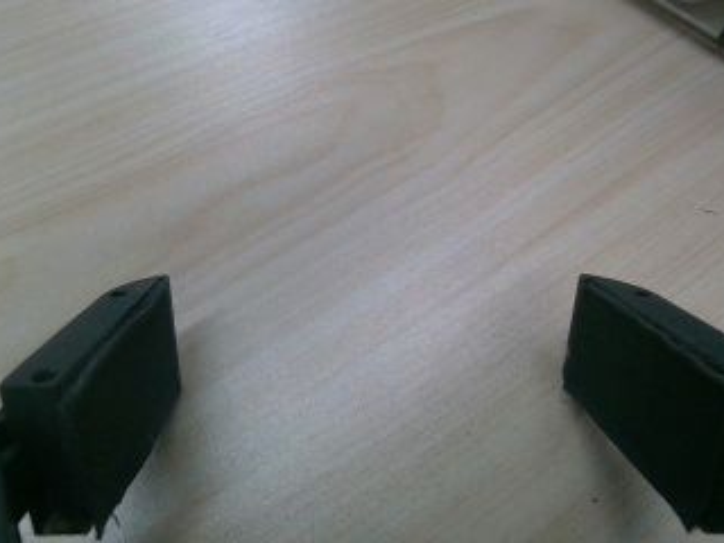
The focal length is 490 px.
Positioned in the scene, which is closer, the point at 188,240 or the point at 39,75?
the point at 188,240

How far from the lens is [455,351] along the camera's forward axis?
0.349 feet

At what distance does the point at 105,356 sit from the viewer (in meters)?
0.062

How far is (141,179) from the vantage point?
0.402 feet

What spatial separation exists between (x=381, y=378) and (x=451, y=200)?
0.050 m

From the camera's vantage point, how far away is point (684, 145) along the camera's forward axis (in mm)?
140

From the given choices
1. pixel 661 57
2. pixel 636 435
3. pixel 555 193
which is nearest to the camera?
pixel 636 435

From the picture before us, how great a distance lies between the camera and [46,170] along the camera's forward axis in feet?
0.400

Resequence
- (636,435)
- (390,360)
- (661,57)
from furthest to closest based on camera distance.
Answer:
(661,57) → (390,360) → (636,435)

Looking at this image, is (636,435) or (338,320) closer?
(636,435)

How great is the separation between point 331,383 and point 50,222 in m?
0.079

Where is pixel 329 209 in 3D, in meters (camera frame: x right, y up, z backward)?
(-0.008, 0.015, -0.122)

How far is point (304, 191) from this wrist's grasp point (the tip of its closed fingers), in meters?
0.033

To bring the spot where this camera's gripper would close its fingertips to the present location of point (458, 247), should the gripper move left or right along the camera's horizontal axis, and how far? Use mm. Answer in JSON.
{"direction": "right", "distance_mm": 22}

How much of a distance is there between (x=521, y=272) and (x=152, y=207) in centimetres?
9.0

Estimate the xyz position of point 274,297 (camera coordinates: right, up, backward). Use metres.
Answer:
(-0.020, -0.006, -0.110)

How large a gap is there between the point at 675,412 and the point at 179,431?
0.083 metres

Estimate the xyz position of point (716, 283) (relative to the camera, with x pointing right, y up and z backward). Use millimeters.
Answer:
(81, -3, -119)

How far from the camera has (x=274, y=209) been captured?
0.121 metres

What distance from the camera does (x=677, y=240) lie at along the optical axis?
0.409ft

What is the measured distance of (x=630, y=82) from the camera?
0.497 feet

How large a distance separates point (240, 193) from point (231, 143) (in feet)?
0.056

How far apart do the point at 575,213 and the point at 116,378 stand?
0.110 m

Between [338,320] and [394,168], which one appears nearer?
[338,320]

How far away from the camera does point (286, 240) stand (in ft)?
0.383

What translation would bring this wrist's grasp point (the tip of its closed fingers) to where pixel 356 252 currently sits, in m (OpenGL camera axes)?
(-0.002, 0.012, -0.003)

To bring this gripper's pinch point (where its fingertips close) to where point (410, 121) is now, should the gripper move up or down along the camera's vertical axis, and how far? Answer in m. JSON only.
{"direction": "up", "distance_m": 0.049}
